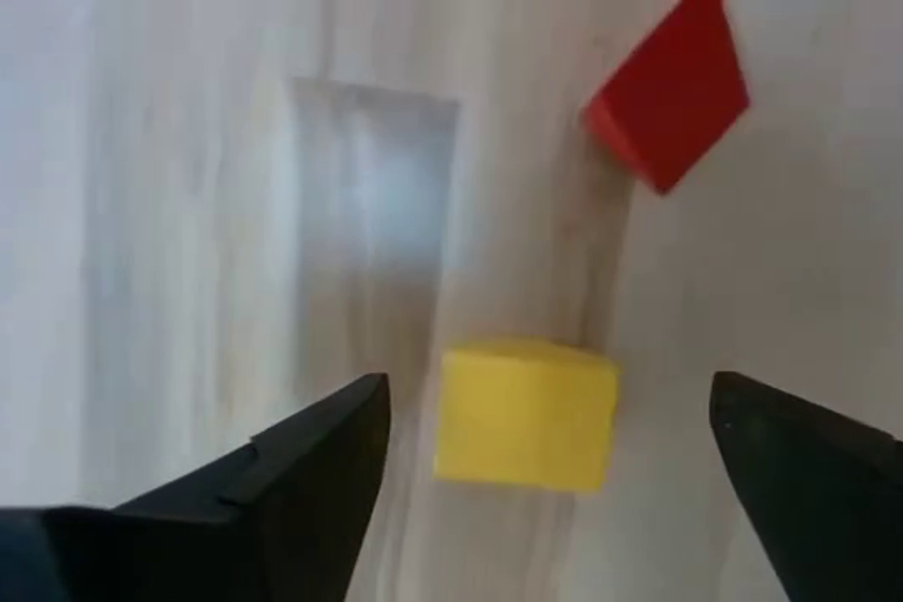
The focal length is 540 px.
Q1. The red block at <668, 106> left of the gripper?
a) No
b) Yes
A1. a

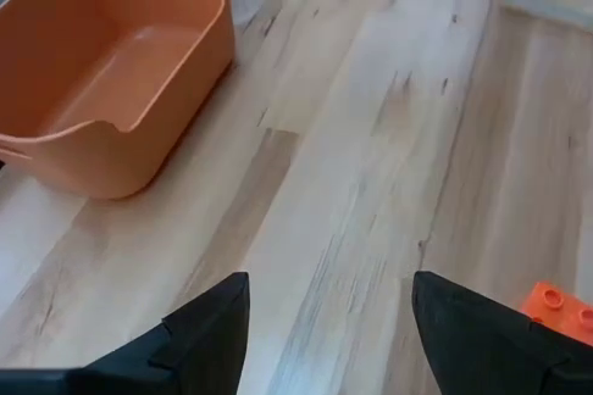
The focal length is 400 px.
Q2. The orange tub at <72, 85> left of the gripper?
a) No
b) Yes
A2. b

